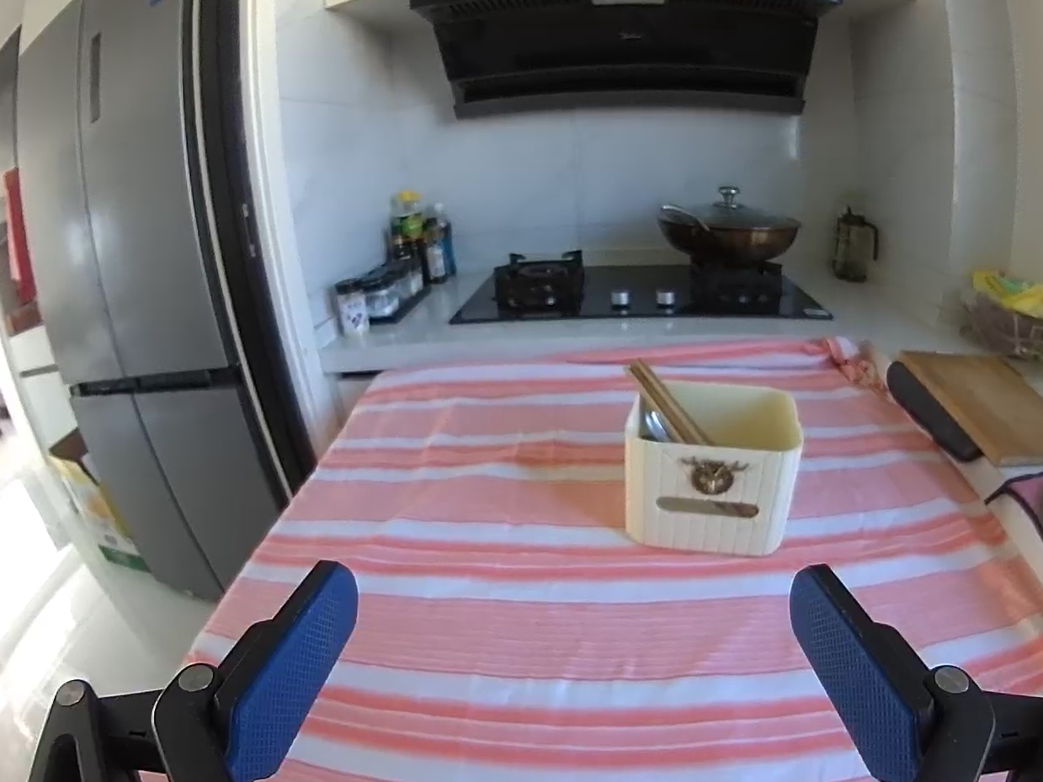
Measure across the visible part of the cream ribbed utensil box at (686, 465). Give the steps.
Real size: about 15.5 cm
Opposite edges: (625, 461), (796, 474)
Size in pixels = sqrt((796 - 625)^2 + (474 - 461)^2) = 171 px
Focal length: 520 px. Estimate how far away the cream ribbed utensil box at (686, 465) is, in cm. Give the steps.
Distance = focal length * real size / size in pixels = 520 * 15.5 / 171 = 47.1 cm
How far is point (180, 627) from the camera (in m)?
1.202
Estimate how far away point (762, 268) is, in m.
1.028
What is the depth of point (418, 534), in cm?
53.0
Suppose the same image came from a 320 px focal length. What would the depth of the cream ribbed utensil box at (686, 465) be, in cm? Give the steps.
Distance = focal length * real size / size in pixels = 320 * 15.5 / 171 = 29.0 cm
